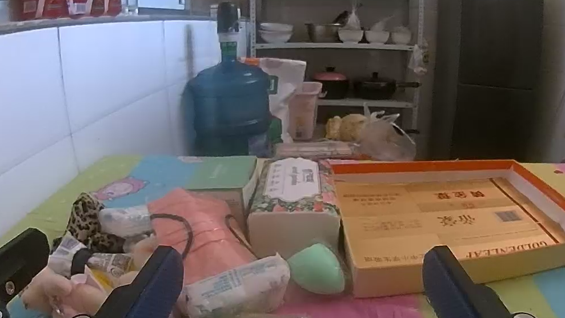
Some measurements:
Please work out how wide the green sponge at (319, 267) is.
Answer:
0.042 m
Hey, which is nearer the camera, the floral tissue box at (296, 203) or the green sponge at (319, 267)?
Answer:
the green sponge
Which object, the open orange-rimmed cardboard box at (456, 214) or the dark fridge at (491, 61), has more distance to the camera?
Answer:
the dark fridge
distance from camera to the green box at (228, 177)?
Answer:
0.358 m
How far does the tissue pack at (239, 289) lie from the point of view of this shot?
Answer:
0.228 m
